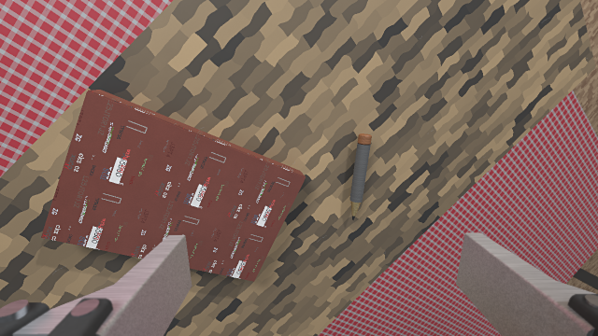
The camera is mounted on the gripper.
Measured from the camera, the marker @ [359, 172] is 252 millimeters away.
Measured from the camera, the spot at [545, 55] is 286 millimeters away.
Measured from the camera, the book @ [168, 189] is 201 millimeters away.
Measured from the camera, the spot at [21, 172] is 188 millimeters away.
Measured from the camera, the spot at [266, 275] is 274 millimeters away.
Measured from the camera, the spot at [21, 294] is 214 millimeters away.
